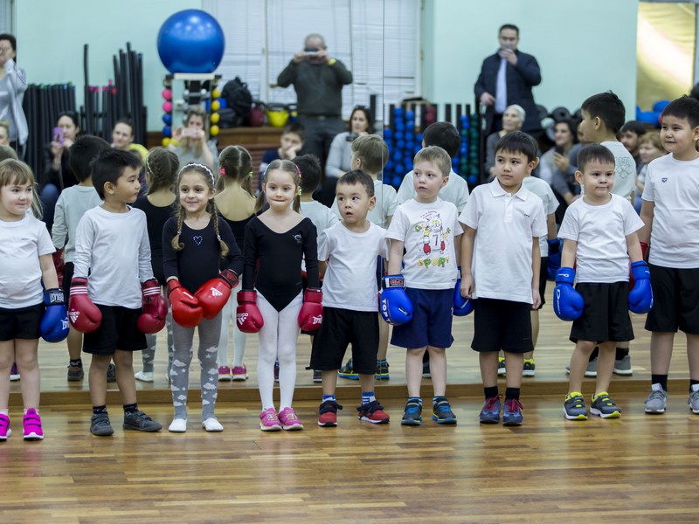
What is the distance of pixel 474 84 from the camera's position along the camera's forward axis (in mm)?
16437

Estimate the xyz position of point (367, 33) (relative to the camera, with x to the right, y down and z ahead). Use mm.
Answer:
(143, -1828, 13874)

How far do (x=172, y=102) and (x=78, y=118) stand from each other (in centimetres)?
260

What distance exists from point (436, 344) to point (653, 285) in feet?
3.46

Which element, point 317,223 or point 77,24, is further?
point 77,24

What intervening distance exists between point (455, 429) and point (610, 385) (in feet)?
4.63

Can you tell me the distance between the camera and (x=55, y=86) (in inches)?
485

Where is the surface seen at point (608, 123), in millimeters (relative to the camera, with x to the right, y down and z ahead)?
(1222, -653, 8182)

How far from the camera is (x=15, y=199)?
665 cm

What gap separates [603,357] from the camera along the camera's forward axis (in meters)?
7.51

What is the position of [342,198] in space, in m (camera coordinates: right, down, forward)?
(-0.03, -0.26, 7.16)

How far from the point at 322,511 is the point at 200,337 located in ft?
5.87

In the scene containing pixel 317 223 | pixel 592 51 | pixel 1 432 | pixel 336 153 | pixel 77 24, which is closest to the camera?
pixel 1 432

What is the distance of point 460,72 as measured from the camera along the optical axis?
1740 centimetres

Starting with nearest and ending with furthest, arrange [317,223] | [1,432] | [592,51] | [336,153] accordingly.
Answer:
[1,432], [317,223], [336,153], [592,51]

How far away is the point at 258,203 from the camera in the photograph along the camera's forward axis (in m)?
8.15

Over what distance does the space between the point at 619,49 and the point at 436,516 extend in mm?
12264

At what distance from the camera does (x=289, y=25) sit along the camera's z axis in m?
15.0

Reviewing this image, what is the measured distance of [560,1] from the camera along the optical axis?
17295 mm

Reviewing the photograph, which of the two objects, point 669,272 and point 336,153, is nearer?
point 669,272

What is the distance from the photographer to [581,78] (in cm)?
1752

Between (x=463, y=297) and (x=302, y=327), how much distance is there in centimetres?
79

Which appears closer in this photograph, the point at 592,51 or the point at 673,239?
the point at 673,239
